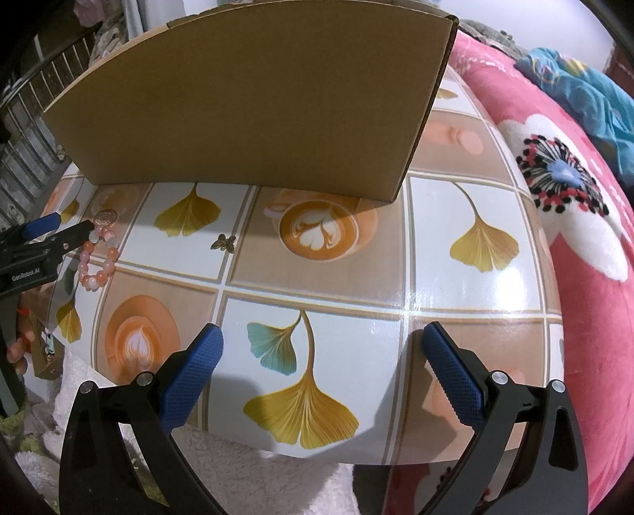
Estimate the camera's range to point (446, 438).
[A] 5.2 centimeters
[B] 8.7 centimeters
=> B
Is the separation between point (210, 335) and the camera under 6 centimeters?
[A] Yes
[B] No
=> B
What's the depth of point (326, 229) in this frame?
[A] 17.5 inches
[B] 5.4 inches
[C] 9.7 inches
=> B
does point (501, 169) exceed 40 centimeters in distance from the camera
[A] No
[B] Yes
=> A
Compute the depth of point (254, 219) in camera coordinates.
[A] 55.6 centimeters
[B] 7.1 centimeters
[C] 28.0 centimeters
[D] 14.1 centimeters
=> D
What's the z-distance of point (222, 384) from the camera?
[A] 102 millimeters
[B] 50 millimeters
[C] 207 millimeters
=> A
